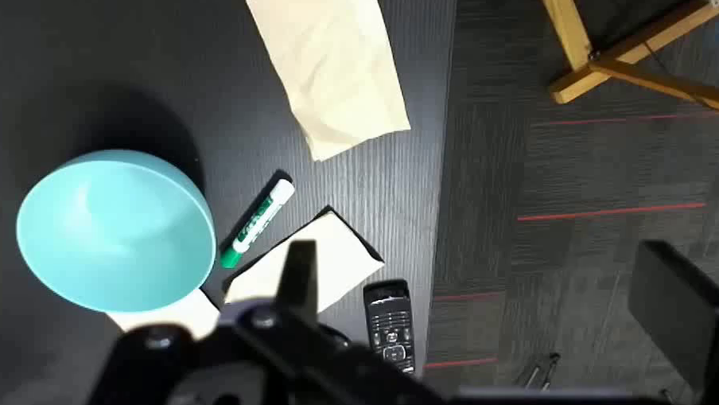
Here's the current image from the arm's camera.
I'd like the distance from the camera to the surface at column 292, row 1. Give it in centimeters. The distance between the lens and the surface at column 292, row 1 is 49.7 cm.
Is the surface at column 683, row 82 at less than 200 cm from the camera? yes
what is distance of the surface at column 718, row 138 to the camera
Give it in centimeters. The camera is separated from the surface at column 718, row 138 by 160.2 cm.
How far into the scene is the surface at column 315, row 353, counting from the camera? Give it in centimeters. Looking through the camera, the surface at column 315, row 353 is about 9.9 cm away.
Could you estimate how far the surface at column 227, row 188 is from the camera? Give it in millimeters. The distance from the camera to the surface at column 227, row 188 is 592 mm.
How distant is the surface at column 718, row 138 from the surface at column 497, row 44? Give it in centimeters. The estimated distance from the surface at column 718, row 138 to the surface at column 497, row 44 is 72.0 cm.
